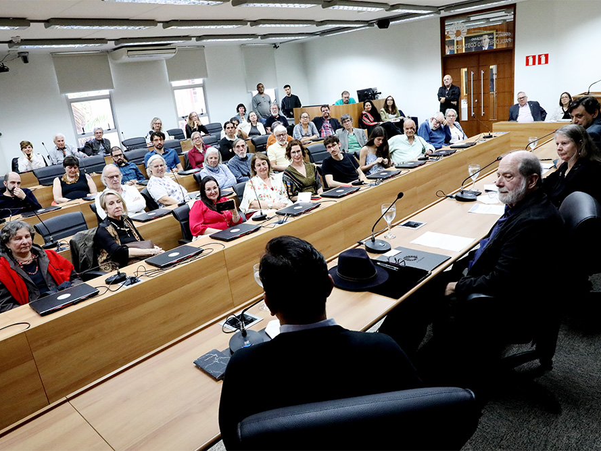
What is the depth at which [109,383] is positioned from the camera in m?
1.71

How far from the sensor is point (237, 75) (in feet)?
43.6

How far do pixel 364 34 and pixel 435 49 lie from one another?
228 cm

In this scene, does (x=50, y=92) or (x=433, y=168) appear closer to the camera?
(x=433, y=168)

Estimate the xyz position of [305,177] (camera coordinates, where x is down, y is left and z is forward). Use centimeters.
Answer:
(-51, -5, 470)

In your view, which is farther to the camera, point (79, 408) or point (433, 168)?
point (433, 168)

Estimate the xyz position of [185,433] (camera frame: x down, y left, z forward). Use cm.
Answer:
(67, 37, 142)

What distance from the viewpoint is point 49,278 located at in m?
3.01

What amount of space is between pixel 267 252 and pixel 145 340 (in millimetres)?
1539

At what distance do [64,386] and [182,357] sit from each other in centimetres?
85

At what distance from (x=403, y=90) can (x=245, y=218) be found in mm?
9546

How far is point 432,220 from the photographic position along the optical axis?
3.16m

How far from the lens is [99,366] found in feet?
7.64

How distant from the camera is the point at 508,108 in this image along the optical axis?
34.2 feet

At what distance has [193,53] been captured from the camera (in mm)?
12125

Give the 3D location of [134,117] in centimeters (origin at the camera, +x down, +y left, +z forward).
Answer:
(-284, 434, 1159)

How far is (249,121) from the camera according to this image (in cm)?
1089

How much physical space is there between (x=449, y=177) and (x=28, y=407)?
4717 mm

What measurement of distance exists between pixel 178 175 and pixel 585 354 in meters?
5.06

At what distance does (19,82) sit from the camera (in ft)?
32.2

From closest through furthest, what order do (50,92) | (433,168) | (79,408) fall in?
(79,408) < (433,168) < (50,92)

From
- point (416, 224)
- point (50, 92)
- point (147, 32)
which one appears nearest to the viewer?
point (416, 224)

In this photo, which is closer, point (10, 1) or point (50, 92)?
point (10, 1)
